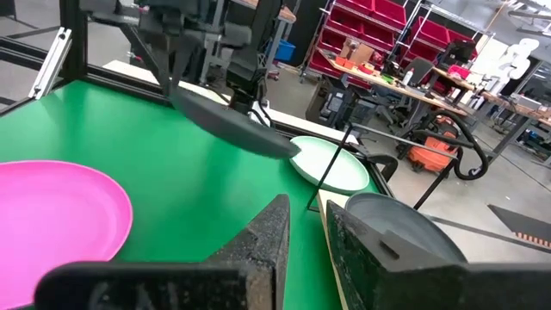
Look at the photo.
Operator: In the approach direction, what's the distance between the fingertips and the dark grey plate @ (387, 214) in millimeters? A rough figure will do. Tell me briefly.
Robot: Looks like 303 millimetres.
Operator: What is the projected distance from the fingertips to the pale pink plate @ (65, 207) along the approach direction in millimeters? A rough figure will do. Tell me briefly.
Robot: I'd say 183 millimetres.
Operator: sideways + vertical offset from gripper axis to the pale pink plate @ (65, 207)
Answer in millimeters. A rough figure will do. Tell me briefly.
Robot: 258 millimetres left and 113 millimetres down in the tool frame.
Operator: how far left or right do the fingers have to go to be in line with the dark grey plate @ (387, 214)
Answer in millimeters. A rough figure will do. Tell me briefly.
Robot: Best guess: 174 millimetres right.
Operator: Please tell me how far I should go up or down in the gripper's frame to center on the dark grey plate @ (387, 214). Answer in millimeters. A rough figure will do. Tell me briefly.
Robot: Looks like 199 millimetres down.
